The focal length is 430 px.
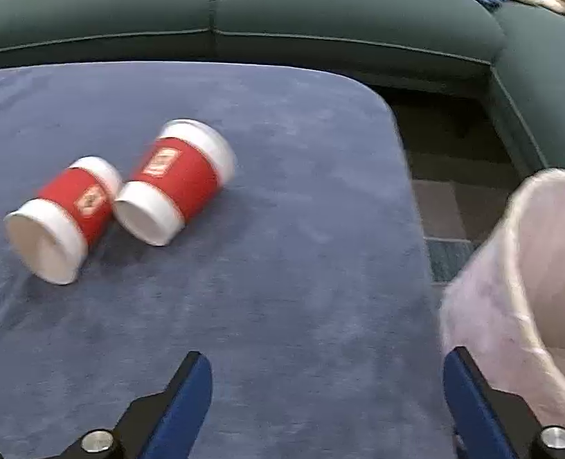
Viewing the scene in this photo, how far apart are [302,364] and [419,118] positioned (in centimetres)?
113.0

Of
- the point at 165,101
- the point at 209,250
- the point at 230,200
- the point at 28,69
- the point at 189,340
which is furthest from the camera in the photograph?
the point at 28,69

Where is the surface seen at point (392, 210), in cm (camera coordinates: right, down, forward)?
(9.8, -1.7, 37.4)

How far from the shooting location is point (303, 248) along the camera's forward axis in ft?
1.115

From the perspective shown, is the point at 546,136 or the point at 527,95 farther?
the point at 527,95

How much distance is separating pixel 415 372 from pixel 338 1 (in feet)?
2.820

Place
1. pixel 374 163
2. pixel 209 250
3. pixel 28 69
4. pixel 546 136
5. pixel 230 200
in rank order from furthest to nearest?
pixel 546 136, pixel 28 69, pixel 374 163, pixel 230 200, pixel 209 250

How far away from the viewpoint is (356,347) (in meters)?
0.287

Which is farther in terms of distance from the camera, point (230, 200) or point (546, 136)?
point (546, 136)

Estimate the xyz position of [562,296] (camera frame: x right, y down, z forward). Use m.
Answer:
(0.290, 0.069, 0.371)

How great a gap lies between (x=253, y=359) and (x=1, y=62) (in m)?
1.055

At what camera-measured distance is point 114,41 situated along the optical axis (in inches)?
34.38

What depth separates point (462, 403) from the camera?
0.096 meters

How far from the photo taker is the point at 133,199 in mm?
296

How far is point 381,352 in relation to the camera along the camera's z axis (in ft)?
0.935

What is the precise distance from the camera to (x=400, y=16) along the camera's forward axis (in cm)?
87.4

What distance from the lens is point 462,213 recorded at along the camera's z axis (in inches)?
39.41

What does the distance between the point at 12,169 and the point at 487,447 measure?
458 mm

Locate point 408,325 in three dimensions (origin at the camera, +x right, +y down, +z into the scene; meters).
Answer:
(0.093, 0.071, 0.300)

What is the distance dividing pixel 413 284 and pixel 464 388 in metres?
0.236

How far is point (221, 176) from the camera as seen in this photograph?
34.4 centimetres

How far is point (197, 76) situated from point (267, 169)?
0.191m
